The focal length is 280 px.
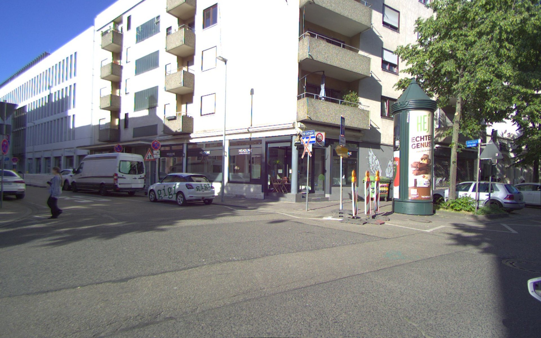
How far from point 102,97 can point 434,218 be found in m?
27.8

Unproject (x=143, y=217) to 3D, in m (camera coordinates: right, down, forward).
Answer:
(-4.25, 1.46, 9.15)

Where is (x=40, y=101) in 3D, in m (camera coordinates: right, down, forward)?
(-32.10, -9.24, 38.42)

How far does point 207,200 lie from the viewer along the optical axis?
13.8 metres

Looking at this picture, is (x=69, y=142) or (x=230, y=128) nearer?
(x=230, y=128)

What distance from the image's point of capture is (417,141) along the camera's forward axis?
11.0m

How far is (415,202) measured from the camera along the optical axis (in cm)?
1090

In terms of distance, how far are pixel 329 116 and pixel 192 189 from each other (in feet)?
25.5

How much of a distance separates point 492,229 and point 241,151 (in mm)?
12239

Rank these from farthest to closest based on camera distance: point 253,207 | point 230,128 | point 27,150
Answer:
1. point 27,150
2. point 230,128
3. point 253,207

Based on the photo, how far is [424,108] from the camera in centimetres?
1097

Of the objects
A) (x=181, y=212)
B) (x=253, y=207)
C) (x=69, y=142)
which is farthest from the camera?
(x=69, y=142)

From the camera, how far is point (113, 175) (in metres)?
16.5

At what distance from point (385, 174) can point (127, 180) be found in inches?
645

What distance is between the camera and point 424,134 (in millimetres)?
10992

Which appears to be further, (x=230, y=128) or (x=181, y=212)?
(x=230, y=128)

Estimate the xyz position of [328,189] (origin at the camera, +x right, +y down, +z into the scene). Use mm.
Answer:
(3133, 1004, 15608)

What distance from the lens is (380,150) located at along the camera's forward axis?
17.9m

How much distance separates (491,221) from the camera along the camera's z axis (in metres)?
10.2

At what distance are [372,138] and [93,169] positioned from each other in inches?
709

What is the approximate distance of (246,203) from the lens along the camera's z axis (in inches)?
543

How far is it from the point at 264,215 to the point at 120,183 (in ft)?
35.9

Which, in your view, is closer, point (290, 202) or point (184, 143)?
point (290, 202)
